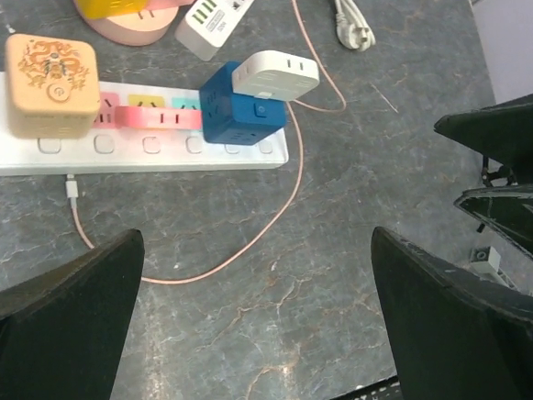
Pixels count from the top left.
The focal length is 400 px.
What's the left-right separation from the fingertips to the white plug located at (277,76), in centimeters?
Right: 1.7 cm
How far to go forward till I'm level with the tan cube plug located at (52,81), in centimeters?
14.5 cm
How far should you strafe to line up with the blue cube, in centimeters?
Left: 1.3 cm
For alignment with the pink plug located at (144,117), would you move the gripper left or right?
Left
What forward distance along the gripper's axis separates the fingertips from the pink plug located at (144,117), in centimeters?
15.4 cm
